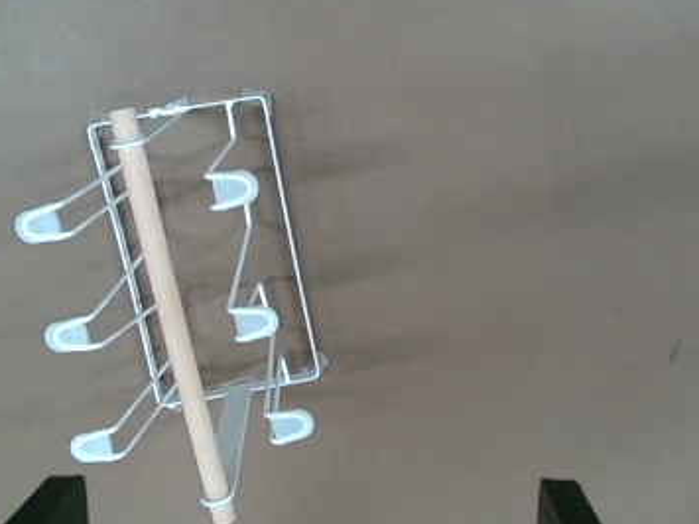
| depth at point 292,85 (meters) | 0.56 |
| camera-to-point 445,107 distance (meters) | 0.57 |
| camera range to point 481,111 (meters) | 0.58 |
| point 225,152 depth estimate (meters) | 0.57 |
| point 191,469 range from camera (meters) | 0.65 |
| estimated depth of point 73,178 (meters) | 0.57 |
